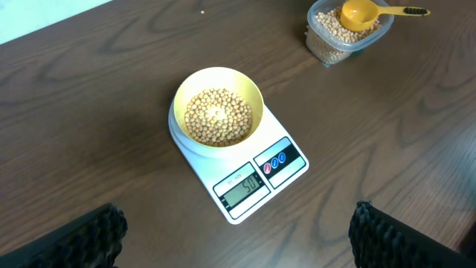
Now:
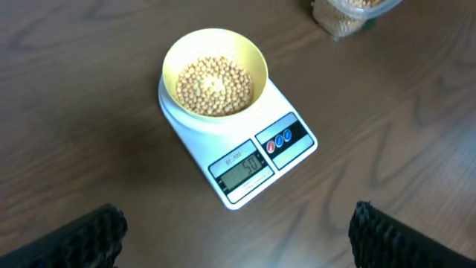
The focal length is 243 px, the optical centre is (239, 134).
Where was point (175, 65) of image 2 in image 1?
[184, 99]
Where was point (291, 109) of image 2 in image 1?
[286, 134]
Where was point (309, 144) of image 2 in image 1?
[302, 165]
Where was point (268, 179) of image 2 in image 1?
[265, 197]
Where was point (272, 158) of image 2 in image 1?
[268, 179]
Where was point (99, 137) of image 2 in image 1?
[117, 160]
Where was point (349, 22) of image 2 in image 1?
[338, 53]
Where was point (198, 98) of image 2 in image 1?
[203, 127]
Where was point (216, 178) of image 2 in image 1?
[219, 197]
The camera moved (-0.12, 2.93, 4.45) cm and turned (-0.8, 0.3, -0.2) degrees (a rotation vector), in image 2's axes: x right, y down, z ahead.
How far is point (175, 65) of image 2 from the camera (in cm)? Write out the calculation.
Match in image 1: (184, 99)
Lens distortion: small
With the camera's turn undone = (184, 99) rotated by (0.8, -0.3, 0.2) degrees = (183, 95)
Disparity in y = 95 - 65 = 30 px
Pixels from centre = 95 - 134 = -39 px
Depth = (focal length · move down - pixels from centre · move ahead) / disparity = (243 · 2.93 - (-39) · 4.45) / 30 = (711.99 - (-173.55)) / 30 = 885.54 / 30 = 29.5 cm
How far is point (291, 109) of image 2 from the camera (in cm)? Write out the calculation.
Match in image 1: (286, 134)
Lens distortion: small
With the camera's turn undone = (286, 134) rotated by (0.8, -0.3, 0.2) degrees = (285, 131)
Disparity in y = 131 - 109 = 22 px
Pixels from centre = 131 - 134 = -3 px
Depth = (focal length · move down - pixels from centre · move ahead) / disparity = (243 · 2.93 - (-3) · 4.45) / 22 = (711.99 - (-13.35)) / 22 = 725.34 / 22 = 33.0 cm
